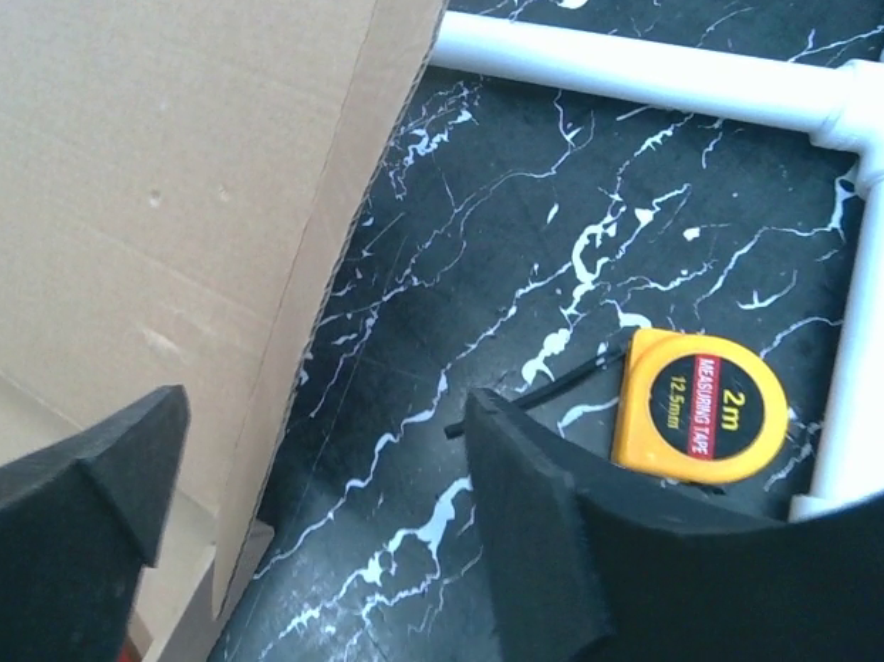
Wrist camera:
Q: For the yellow tape measure to stay on its side of the gripper but get farther away, must it move right or left in the camera's view?
A: Right
Q: Ignoring the half of the frame that the yellow tape measure is missing from, which half remains to look at, left or right?
A: Right
